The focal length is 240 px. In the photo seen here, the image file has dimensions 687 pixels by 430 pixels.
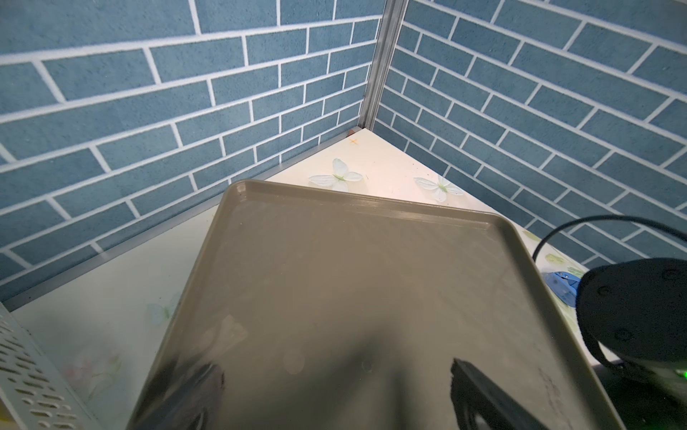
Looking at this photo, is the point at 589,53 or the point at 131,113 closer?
the point at 131,113

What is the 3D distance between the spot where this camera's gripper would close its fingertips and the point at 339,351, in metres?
0.016

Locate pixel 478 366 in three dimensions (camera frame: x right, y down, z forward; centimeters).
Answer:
(6.9, 6.2, 11.6)

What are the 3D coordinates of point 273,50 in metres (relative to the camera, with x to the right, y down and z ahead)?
(-0.096, -0.256, 0.366)

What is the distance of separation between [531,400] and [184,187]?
0.453 m

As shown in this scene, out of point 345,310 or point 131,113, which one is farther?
point 131,113

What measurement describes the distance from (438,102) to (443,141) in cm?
8.4

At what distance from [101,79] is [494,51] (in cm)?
58.8

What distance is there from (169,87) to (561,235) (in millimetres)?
738

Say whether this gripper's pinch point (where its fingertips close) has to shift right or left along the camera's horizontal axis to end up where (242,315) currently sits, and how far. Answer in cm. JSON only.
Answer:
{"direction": "left", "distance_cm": 4.4}

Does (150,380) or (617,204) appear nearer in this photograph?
(150,380)

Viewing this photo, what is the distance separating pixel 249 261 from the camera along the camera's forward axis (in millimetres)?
128

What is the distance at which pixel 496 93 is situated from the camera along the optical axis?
467 mm

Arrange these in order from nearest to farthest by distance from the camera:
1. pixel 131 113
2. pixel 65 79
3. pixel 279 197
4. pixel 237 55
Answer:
1. pixel 279 197
2. pixel 65 79
3. pixel 131 113
4. pixel 237 55

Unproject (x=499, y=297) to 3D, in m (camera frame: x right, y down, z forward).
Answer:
(0.095, 0.037, 0.140)

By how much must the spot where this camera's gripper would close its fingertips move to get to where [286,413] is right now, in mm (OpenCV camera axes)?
(-20, 17, 0)

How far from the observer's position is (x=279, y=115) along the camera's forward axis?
44.7 cm

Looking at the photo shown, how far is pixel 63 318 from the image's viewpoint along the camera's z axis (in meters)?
0.278

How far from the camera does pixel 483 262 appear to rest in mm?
153

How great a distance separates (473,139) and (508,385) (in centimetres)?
53.8

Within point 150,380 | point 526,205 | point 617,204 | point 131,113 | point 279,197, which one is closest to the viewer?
point 150,380

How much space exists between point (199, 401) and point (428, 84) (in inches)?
25.01

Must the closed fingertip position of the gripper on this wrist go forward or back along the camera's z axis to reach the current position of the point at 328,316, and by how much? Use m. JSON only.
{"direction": "forward", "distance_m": 0.023}

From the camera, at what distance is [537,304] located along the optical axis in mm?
140

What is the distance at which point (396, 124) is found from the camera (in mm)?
633

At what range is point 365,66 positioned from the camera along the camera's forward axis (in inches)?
21.91

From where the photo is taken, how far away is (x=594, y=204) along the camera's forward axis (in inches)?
17.78
